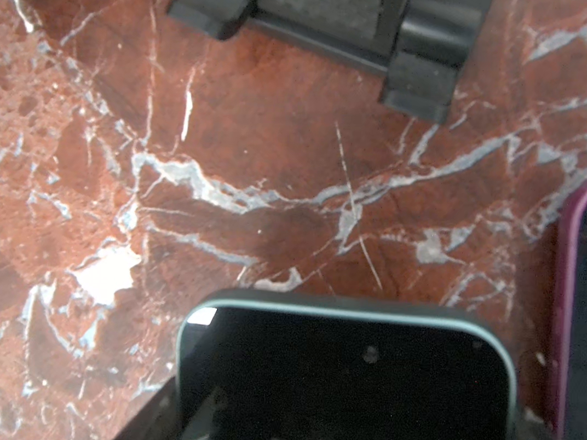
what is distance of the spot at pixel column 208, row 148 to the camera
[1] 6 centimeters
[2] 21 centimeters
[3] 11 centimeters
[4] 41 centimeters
[3] 11 centimeters

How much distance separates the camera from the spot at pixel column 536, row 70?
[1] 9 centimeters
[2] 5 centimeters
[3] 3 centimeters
[1] 9 centimeters

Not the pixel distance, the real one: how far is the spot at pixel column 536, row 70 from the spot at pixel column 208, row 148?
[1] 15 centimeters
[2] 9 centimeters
[2] 9 centimeters

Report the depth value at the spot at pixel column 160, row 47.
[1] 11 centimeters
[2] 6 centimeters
[1] 11 centimeters

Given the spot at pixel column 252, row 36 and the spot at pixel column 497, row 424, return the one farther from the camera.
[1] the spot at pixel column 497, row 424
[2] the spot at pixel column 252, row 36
[2] the spot at pixel column 252, row 36

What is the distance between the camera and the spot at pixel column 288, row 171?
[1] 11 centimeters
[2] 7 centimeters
[1] 11 centimeters

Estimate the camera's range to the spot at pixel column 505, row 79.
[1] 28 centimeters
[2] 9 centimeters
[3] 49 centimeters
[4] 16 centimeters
[2] 9 centimeters

